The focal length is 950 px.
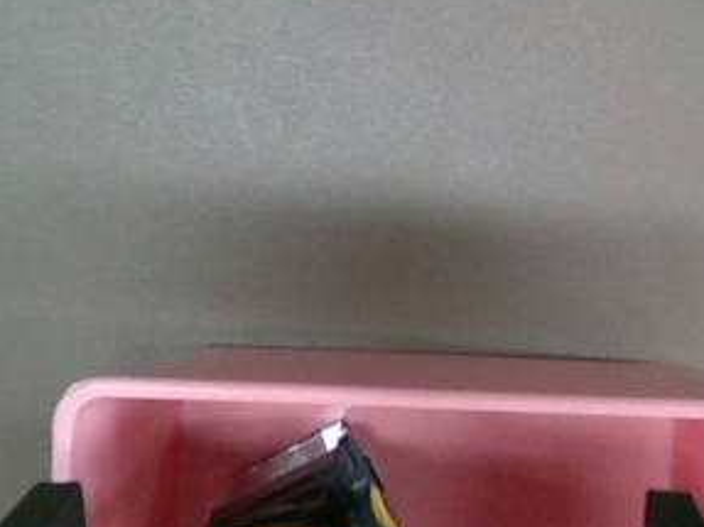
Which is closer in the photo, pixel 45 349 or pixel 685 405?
pixel 685 405

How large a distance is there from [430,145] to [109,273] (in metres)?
0.087

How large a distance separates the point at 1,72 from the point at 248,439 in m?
0.111

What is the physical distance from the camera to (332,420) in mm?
245

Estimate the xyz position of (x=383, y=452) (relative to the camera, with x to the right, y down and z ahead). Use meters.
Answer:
(0.009, 0.048, 0.247)

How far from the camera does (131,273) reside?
0.246 m

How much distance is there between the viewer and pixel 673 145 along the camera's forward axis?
0.239 metres

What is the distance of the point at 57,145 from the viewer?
0.797ft

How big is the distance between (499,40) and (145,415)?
0.124 meters

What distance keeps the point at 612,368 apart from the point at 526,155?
5.7cm

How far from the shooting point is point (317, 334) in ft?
0.808

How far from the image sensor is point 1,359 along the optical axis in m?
0.249

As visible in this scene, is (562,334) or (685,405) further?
(562,334)

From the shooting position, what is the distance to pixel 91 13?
23.9 centimetres

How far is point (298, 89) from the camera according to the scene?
0.240 metres

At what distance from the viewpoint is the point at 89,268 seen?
0.246m

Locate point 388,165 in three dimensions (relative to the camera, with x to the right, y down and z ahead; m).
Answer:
(0.010, -0.025, 0.241)

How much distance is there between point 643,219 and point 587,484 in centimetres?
7.0

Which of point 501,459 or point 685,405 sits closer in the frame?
point 685,405

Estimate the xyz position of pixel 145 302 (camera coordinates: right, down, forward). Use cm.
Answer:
(-5.1, 0.9, 24.7)

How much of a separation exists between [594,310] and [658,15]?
78 mm
